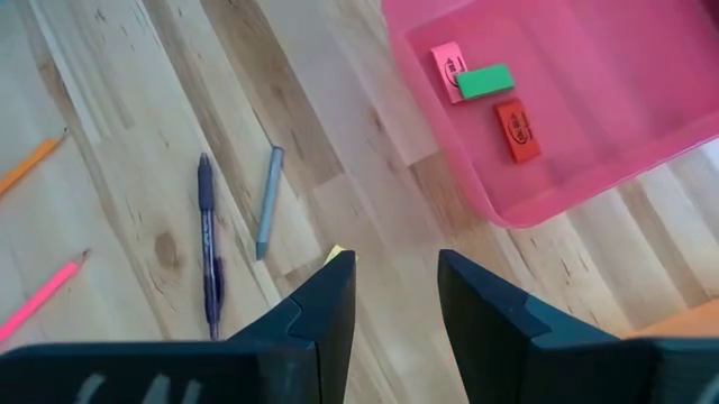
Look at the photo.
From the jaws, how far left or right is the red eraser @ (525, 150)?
0.110 m to the right
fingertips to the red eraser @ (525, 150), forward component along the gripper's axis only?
Roughly 0.179 m
